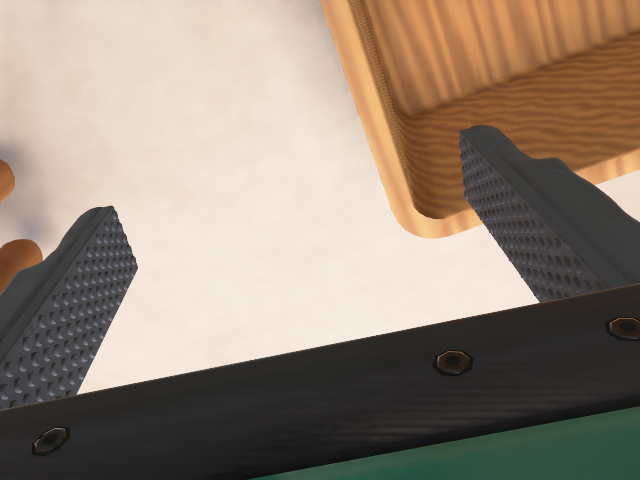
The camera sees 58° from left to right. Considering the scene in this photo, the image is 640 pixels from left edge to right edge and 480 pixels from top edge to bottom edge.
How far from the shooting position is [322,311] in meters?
0.81

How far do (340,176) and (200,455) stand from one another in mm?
662

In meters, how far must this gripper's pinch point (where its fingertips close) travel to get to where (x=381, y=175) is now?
0.31

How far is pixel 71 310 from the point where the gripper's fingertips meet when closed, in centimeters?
7.4

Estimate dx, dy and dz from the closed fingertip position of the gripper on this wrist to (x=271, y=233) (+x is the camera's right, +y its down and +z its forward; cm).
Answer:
(-5.4, 0.4, 56.1)

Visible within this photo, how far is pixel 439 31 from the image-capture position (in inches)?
25.07

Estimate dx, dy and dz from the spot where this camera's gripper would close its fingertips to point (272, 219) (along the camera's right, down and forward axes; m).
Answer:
(-0.052, -0.014, 0.552)

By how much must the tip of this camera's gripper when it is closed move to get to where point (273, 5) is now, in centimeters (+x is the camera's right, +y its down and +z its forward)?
(-4.1, -24.2, 43.6)

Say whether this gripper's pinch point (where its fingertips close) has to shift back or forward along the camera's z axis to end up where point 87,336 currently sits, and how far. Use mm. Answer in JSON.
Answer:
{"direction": "back", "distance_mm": 38}

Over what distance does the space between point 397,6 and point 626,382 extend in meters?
0.62

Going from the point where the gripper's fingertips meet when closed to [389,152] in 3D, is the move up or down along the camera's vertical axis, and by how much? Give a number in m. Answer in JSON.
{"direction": "up", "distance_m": 0.060}

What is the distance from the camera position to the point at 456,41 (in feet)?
2.11

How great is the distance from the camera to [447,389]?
0.212 ft

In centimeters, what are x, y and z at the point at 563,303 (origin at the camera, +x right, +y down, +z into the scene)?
(3.1, 0.8, 7.4)

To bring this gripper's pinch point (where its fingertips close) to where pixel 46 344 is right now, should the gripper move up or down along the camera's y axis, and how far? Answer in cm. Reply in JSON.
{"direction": "down", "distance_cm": 3.6}

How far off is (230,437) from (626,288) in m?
0.05

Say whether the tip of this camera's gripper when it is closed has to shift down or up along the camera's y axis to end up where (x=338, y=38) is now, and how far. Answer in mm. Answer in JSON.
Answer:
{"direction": "up", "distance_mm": 139}

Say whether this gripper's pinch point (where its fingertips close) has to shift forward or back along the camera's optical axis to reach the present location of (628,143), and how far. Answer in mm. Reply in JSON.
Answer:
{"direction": "forward", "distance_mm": 312}

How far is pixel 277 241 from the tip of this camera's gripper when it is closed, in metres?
0.57

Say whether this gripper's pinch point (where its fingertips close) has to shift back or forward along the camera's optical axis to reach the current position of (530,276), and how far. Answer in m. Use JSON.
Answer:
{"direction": "back", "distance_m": 0.052}
